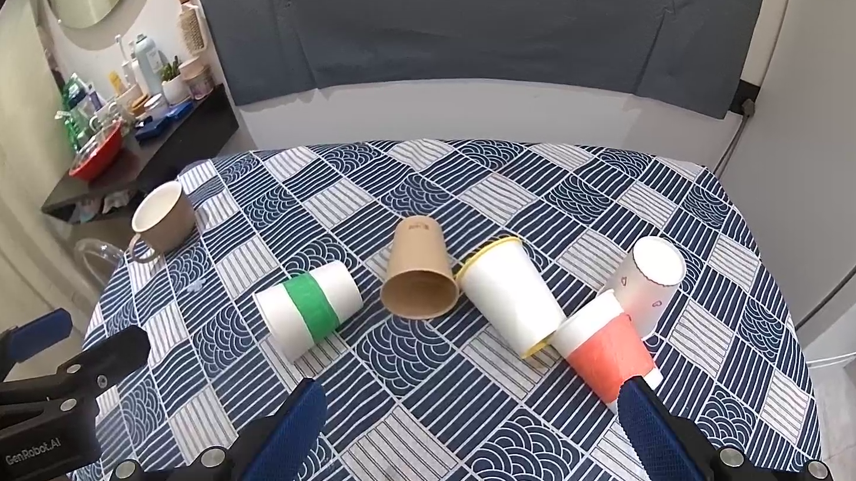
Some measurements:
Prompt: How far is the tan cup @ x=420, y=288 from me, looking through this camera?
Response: approximately 0.347 m

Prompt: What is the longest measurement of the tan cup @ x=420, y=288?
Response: approximately 0.097 m

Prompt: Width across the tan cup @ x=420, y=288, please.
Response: approximately 0.059 m

